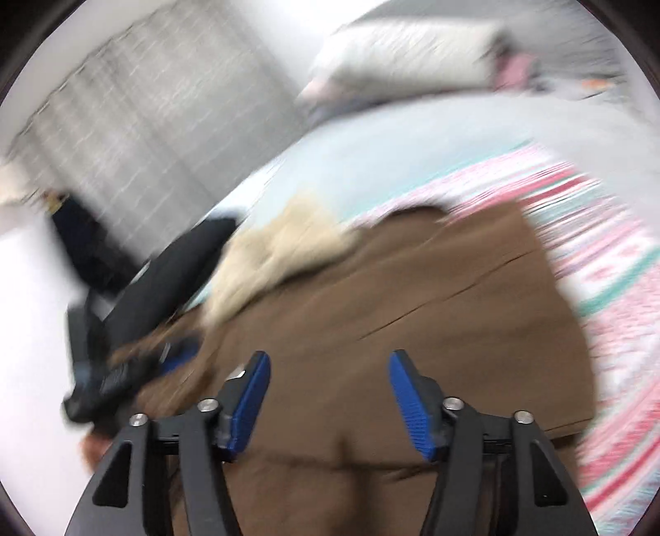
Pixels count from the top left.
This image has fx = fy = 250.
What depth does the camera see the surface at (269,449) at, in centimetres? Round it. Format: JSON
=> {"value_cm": 18}
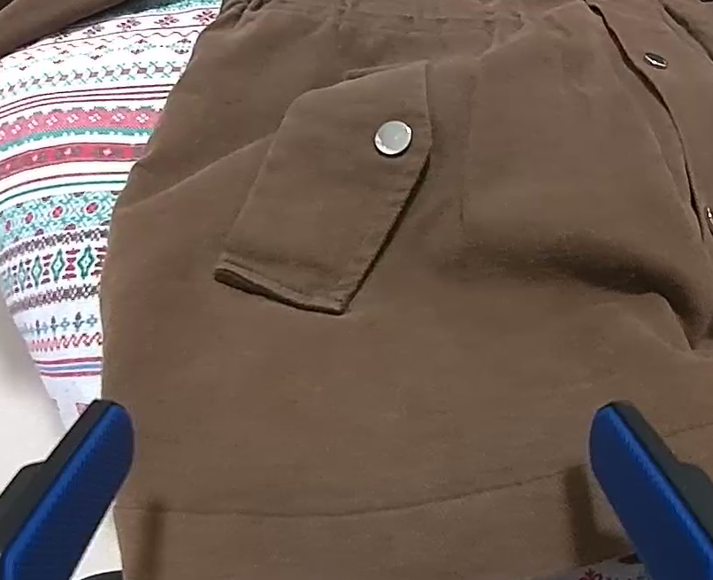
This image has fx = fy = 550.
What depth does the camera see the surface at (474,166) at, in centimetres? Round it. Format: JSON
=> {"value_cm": 20}
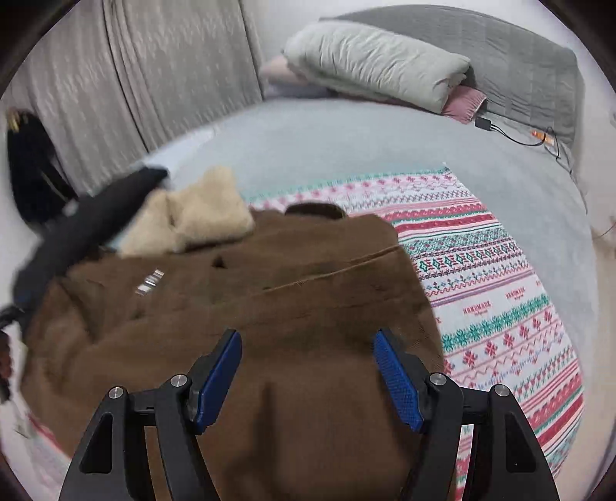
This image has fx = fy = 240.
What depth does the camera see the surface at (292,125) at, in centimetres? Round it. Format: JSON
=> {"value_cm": 69}
